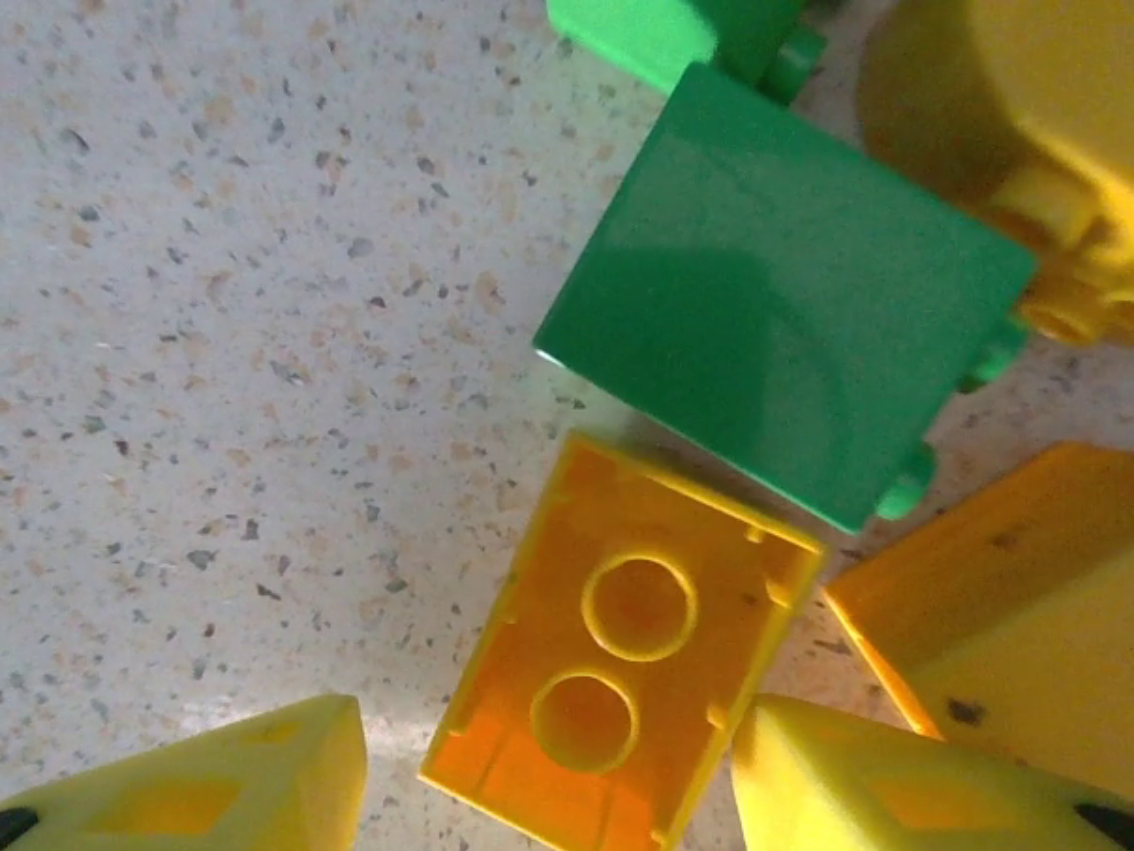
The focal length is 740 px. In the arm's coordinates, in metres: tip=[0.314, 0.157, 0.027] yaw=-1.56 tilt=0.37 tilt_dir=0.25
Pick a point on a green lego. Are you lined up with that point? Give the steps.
Green lego: at (768, 292)
Where the gripper would land: (547, 728)
Gap right in the picture ~ 0.024 m
Gap up in the picture ~ 0.053 m
Picture right, in the arm's axes = (cos(yaw), sin(yaw)) = (cos(-1.56), sin(-1.56)) = (0.011, -1.000)
Picture up, in the arm's axes = (-sin(yaw), cos(yaw)) = (1.000, 0.011)
Move = gap right * picture right + gap up * picture up = 0.024 * (0.011, -1.000) + 0.053 * (1.000, 0.011) = (0.053, -0.023) m
New position = tip + move = (0.314, 0.157) + (0.053, -0.023) = (0.367, 0.134) m
Distance to move = sqrt(0.053**2 + (-0.023)**2) = 0.058 m
Lined up (within 0.02 m)? 0.058 >= 0.02, so no
